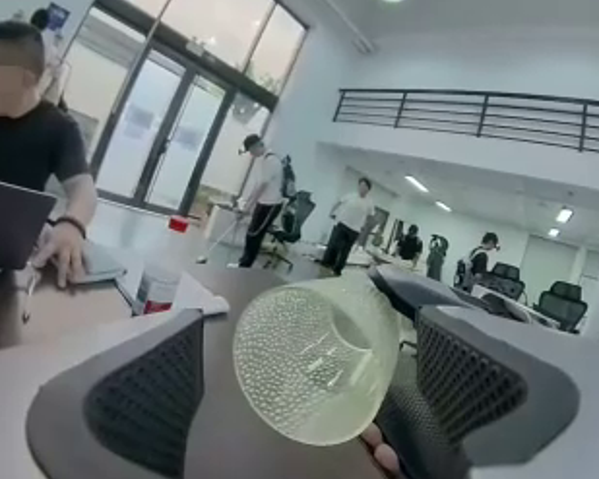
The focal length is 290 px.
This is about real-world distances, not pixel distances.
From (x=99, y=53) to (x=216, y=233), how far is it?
291.1 centimetres

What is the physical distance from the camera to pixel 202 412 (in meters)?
0.400

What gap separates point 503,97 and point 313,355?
199.62 inches

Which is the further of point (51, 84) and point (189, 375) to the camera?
point (51, 84)

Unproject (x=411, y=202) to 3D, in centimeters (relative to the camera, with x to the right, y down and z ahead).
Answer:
(244.8, -74.2, 610.5)

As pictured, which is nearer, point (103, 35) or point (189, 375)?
point (189, 375)

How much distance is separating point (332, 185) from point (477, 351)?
6.370 metres

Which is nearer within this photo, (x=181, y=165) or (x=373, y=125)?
(x=181, y=165)

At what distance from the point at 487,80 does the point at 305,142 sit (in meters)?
3.459

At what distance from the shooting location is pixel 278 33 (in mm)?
4437

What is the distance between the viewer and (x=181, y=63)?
3684 mm

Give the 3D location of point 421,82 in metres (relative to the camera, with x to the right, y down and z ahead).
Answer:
(2.203, -2.735, 4.453)

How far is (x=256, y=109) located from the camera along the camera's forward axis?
4.788 meters

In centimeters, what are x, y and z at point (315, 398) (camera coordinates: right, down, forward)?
(0.7, 8.4, 15.3)

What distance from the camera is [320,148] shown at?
18.766ft

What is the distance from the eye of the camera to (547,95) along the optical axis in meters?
3.093

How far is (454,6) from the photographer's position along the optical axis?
356.9cm

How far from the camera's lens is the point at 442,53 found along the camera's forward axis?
4.211m

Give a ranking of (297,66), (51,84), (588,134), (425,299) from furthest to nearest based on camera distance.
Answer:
(297,66)
(588,134)
(51,84)
(425,299)

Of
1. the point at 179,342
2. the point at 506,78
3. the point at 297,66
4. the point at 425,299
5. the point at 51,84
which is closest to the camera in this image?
the point at 179,342

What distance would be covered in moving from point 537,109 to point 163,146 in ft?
18.497

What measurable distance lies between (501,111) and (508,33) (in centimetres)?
155.3

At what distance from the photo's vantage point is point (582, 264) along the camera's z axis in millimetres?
3989
